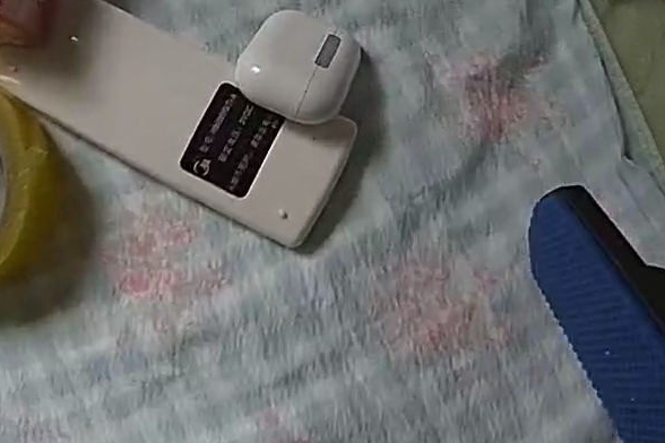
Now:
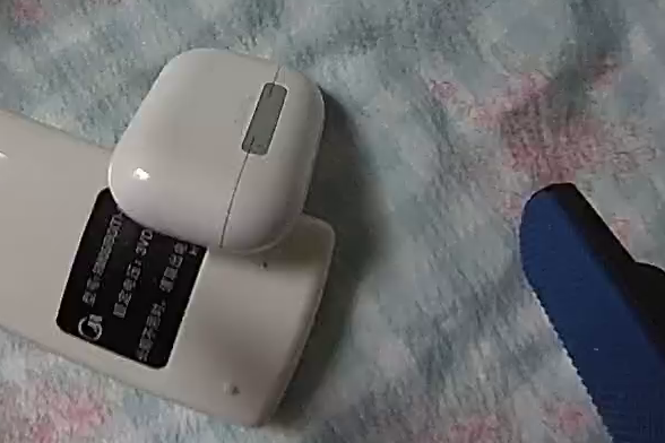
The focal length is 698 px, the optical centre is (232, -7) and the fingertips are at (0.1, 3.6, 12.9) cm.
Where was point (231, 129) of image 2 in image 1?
[310, 51]
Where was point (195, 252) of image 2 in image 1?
[276, 124]
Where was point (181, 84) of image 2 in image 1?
[279, 26]
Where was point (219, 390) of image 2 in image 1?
[276, 215]
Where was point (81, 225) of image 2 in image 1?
[205, 105]
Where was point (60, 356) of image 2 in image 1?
[172, 191]
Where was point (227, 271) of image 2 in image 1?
[293, 137]
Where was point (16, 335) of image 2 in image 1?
[144, 174]
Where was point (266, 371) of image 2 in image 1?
[304, 208]
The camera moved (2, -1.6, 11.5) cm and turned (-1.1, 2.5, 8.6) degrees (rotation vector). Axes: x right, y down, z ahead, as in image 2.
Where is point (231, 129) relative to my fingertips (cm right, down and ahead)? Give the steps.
Match in image 1: (310, 51)
Lens distortion: small
Without the rotation = (310, 51) rotated by (1.1, -2.5, -8.6) degrees = (286, 27)
Disparity in y = 27 - 129 = -102 px
Pixels from centre = 27 - (-7) = 34 px
Depth = (focal length × move down - pixels from centre × move ahead) / disparity = (698 × (-1.6) - 34 × 11.5) / (-102) = (-1116.8 - 391) / (-102) = -1507.8 / (-102) = 14.8 cm
Right of the camera = (x - centre x) × depth / focal length = (231 - 232) × 14.8 / 698 = 0.0 cm
Down from the camera = (y - centre y) × depth / focal length = (129 - (-7)) × 14.8 / 698 = 2.9 cm
From the fingertips = (right, down, depth) - fingertips = (0.0, 2.9, 14.8) - (0.1, 3.6, 12.9) = (-0.1, -0.7, 1.9) cm
Would the fingertips close on that exact spot? no
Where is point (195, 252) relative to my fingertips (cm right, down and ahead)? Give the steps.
Match in image 1: (276, 124)
Lens distortion: too large to triangulate
Depth ≈ 15.4 cm
Right of the camera ≈ -0.9 cm
Down from the camera ≈ 6.0 cm
From the fingertips = (right, down, depth) - fingertips = (-0.9, 6.0, 15.4) - (0.1, 3.6, 12.9) = (-1.0, 2.4, 2.5) cm
Would the fingertips close on that exact spot? no
